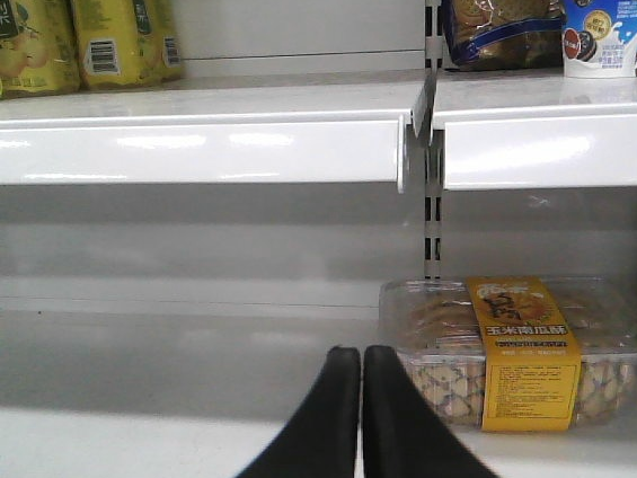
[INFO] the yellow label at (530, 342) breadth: 7cm.
